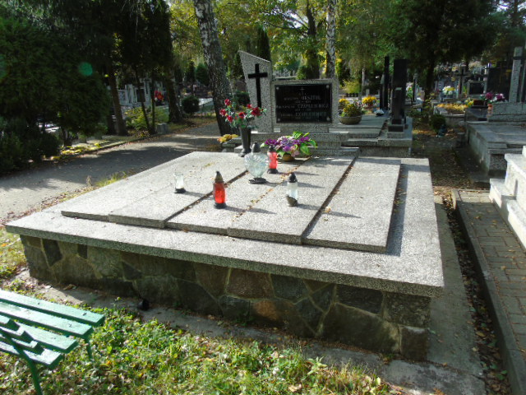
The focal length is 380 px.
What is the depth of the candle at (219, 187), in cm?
293.2
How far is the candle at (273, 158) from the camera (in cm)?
386.4
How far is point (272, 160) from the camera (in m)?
3.810
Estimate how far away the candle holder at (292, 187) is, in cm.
301.1
